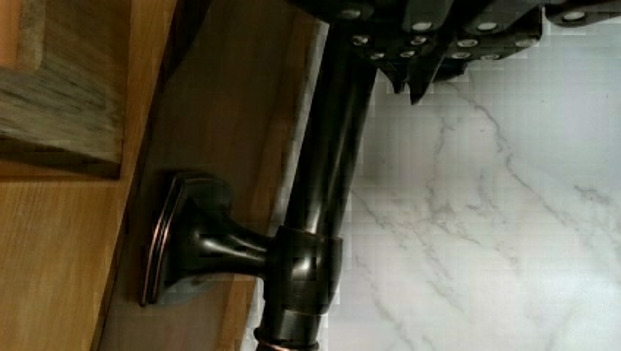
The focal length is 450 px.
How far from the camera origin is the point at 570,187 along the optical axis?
219 mm

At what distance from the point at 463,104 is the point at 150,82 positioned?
0.158m

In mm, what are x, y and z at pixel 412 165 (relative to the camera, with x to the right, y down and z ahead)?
(51, -3, 241)

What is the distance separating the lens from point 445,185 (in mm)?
235

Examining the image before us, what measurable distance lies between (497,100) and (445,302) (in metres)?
0.106

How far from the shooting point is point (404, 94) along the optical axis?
24.5cm

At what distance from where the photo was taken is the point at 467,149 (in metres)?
0.234

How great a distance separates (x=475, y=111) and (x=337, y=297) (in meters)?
0.123

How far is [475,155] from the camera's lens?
9.15 inches

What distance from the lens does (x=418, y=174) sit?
0.239 m

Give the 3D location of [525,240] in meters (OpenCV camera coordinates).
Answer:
(0.102, 0.034, 0.222)

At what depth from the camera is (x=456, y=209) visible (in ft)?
0.762

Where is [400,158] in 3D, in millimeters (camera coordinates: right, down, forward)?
(45, -6, 243)

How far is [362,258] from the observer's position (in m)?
0.244

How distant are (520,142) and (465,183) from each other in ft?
0.110

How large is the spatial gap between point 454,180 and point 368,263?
0.063 metres

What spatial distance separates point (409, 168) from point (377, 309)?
0.076 m

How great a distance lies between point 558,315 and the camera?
0.214 meters
